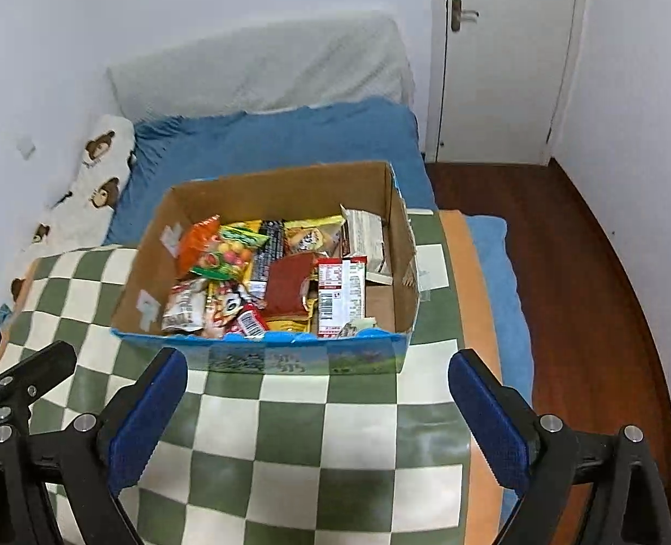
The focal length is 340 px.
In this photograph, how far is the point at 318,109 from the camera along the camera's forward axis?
4.741 ft

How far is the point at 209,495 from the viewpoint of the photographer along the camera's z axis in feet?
1.015

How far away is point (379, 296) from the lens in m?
0.433

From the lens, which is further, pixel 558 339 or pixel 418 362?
pixel 558 339

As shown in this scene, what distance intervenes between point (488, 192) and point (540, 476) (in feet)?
6.277

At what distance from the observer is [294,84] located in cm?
142.5

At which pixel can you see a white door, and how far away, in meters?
(509,24), 1.159 meters

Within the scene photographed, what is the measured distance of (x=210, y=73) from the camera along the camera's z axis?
134.7 cm

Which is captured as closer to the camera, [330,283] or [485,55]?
[330,283]

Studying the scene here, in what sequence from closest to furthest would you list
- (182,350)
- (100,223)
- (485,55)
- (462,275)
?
(182,350)
(462,275)
(100,223)
(485,55)

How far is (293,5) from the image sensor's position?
1.155 m

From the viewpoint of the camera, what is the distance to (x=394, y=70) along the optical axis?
1377 millimetres

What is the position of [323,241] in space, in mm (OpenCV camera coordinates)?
(-15, -39, 429)

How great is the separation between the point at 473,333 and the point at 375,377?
0.128m

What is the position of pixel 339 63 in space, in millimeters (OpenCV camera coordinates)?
(29, -967, 1351)

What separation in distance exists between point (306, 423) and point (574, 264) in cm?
163.3

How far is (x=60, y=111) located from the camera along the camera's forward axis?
981 mm

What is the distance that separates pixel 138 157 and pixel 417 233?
1427 mm
